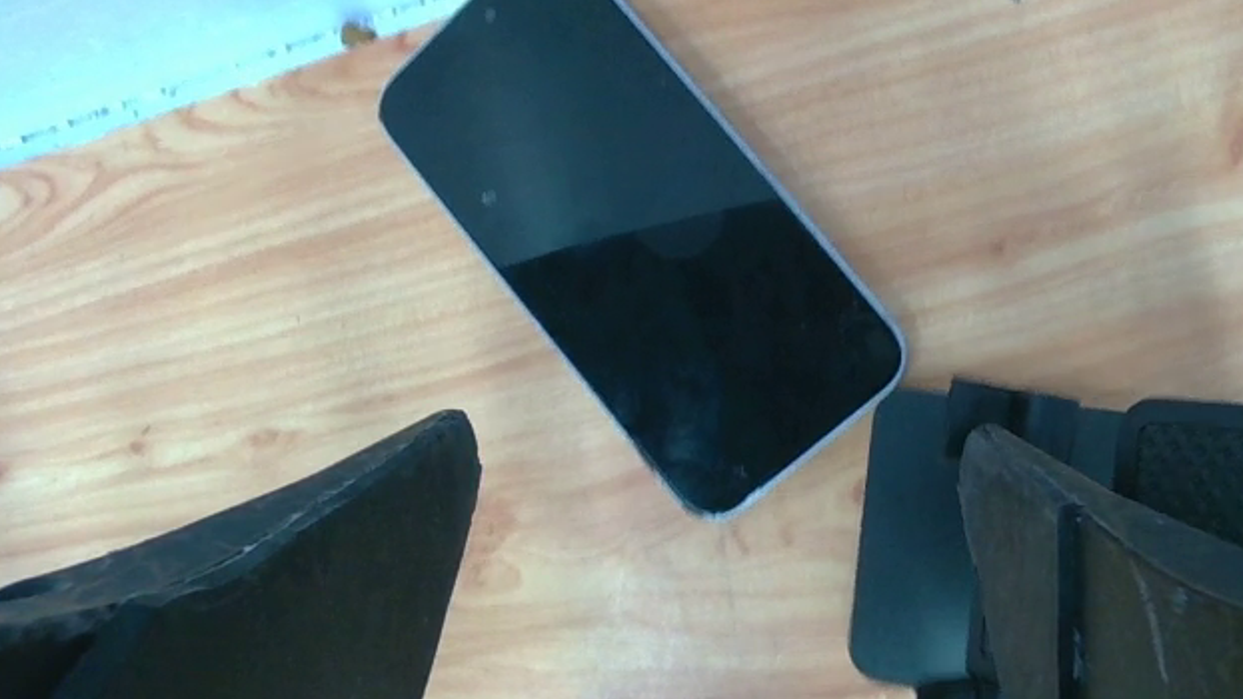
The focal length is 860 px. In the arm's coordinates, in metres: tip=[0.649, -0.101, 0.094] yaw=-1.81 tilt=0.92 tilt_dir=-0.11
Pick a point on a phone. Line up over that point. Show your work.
Phone: pixel (712, 320)
Going straight down, the gripper lands at: (773, 410)
Error right in the picture ≈ -0.015 m
Error up in the picture ≈ 0.023 m
Picture right, in the arm's axes = (cos(yaw), sin(yaw)) = (cos(-1.81), sin(-1.81)) = (-0.237, -0.972)
Picture up, in the arm's axes = (-sin(yaw), cos(yaw)) = (0.972, -0.237)
Move = error right × picture right + error up × picture up = -0.015 × (-0.237, -0.972) + 0.023 × (0.972, -0.237) = (0.026, 0.009) m
Goal = tip + move = (0.649, -0.101) + (0.026, 0.009) = (0.675, -0.092) m
Distance to move = √(0.026² + 0.009²) = 0.028 m
Lined up to begin with (within 0.02 m)? 0.028 ≥ 0.02, so no
